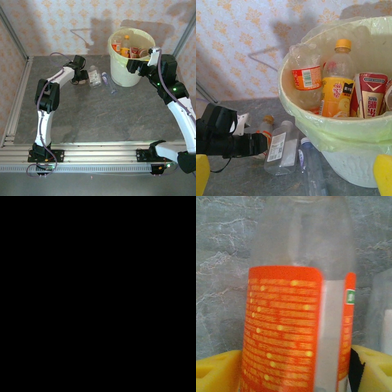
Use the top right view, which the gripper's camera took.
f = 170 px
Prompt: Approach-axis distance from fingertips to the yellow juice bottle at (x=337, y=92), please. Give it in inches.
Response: 8.2 inches

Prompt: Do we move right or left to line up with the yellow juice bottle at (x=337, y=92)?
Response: right

